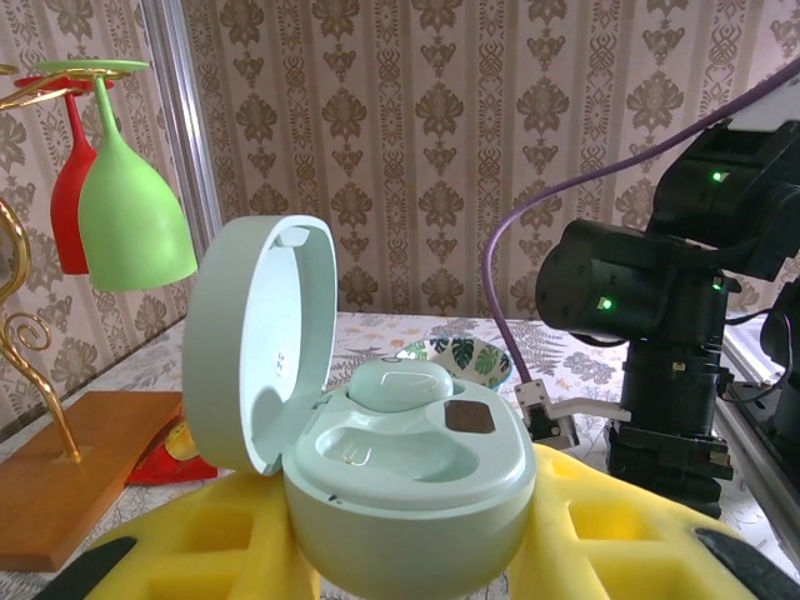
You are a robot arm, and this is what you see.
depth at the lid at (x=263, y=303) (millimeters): 87
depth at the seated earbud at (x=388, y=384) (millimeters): 92
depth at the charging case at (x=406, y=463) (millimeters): 73
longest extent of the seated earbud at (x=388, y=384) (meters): 0.020
